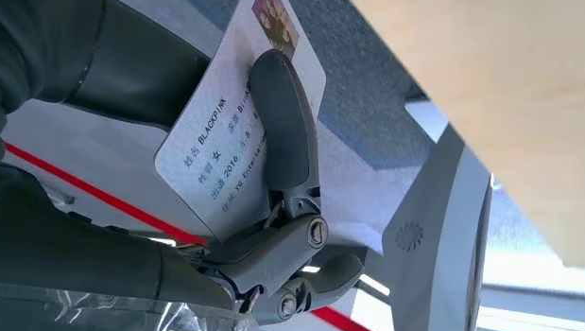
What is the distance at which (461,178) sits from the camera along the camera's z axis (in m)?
1.328

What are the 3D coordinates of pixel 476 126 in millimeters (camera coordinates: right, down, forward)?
(127, -27, 281)

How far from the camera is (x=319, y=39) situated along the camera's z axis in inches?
55.78

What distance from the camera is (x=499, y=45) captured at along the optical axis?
8.57 inches

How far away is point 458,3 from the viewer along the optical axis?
7.92 inches

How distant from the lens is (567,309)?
10.264 ft

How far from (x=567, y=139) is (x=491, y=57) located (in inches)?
3.69

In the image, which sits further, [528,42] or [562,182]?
[562,182]

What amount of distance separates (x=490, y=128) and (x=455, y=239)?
1.060m

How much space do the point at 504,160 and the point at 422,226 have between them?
38.89 inches

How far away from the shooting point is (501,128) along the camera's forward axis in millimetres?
276

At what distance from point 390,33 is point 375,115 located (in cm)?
155.1

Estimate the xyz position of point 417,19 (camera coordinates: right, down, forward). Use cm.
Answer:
(6.7, -7.8, 21.7)

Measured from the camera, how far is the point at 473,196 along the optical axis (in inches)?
53.68

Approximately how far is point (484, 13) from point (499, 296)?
12.830 feet

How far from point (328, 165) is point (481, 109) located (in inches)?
81.91

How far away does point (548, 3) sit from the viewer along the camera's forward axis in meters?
0.190

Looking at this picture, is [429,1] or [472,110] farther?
[472,110]

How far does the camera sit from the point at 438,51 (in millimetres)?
232

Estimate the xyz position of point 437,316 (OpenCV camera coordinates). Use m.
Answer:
(0.392, 0.409, 1.103)
